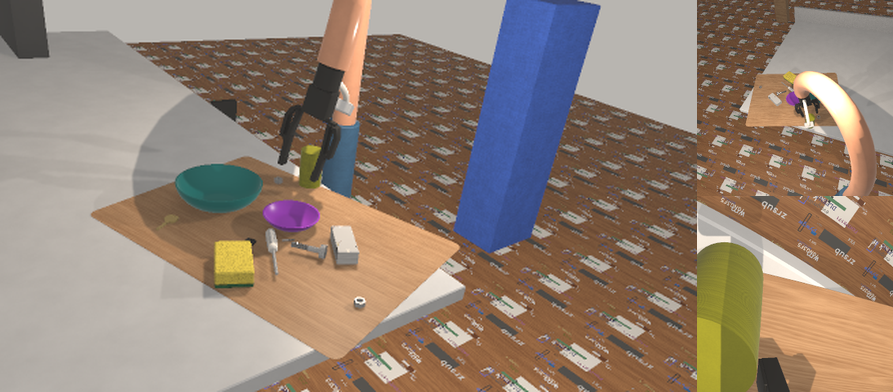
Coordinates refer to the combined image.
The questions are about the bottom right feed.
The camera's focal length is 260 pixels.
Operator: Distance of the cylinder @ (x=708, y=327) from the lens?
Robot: 0.083 metres or so.
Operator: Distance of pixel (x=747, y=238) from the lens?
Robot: 0.154 metres or so.
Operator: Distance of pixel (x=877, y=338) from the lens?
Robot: 0.196 metres or so.
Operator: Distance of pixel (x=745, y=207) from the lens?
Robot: 0.847 metres or so.
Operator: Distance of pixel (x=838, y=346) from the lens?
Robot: 0.196 metres or so.
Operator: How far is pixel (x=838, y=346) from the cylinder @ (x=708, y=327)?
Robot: Looks like 0.133 metres.
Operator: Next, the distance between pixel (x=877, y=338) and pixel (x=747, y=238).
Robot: ~0.123 metres
